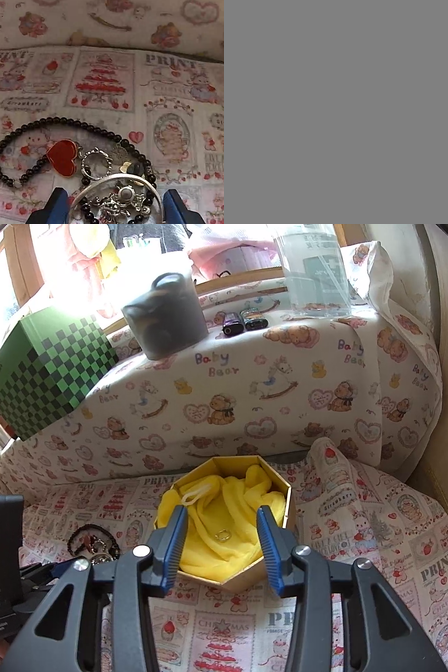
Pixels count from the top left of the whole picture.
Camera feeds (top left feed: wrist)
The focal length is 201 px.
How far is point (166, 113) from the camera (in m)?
0.150
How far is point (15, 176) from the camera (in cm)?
12.8
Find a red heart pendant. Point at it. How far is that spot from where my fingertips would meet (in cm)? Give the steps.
Where the fingertips would meet: pixel (113, 193), depth ~ 13.1 cm
Red heart pendant: pixel (63, 158), depth ~ 12.5 cm
Forward = object depth - fingertip depth = 12.5 - 13.1 = -0.6 cm
Right of the fingertips ~ -3.2 cm
Down from the fingertips ~ -2.4 cm
Total distance = sqrt(forward**2 + right**2 + down**2) = sqrt((-0.6)**2 + (-3.2)**2 + (-2.4)**2) = 4.0 cm
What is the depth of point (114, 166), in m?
0.133
